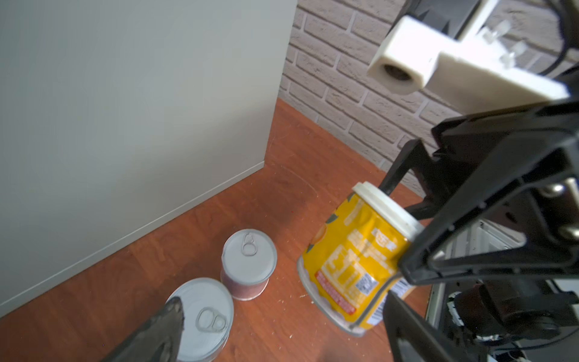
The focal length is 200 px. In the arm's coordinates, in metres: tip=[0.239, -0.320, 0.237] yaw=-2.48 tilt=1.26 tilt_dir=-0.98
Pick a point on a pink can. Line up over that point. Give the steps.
Pink can: at (250, 254)
Where the gripper would land: below the image
Error right in the image ≈ -0.008 m
Error up in the image ≈ 0.108 m
Image right, in the arm's axes = (cos(yaw), sin(yaw)) = (cos(-2.48), sin(-2.48)) = (-0.789, -0.614)
Image up, in the arm's axes = (-sin(yaw), cos(yaw)) = (0.614, -0.789)
Move = error right · image right + error up · image up = -0.008 · (-0.789, -0.614) + 0.108 · (0.614, -0.789) = (0.073, -0.080) m
Goal = tip + move = (0.239, -0.320) + (0.073, -0.080) = (0.312, -0.400) m
Distance to move = √(0.073² + (-0.080)²) = 0.108 m
Lined up before moving (within 0.02 m)? 0.108 ≥ 0.02, so no
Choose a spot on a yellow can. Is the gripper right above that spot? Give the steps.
Yellow can: at (348, 260)
Where the gripper would land: below the image
Error right in the image ≈ 0.040 m
Error up in the image ≈ 0.026 m
Image right, in the arm's axes = (cos(yaw), sin(yaw)) = (cos(-2.48), sin(-2.48)) = (-0.789, -0.614)
Image up, in the arm's axes = (-sin(yaw), cos(yaw)) = (0.614, -0.789)
Move = error right · image right + error up · image up = 0.040 · (-0.789, -0.614) + 0.026 · (0.614, -0.789) = (-0.016, -0.045) m
Goal = tip + move = (0.239, -0.320) + (-0.016, -0.045) = (0.223, -0.365) m
Distance to move = √((-0.016)² + (-0.045)²) = 0.048 m
Lined up (within 0.02 m)? 0.048 ≥ 0.02, so no
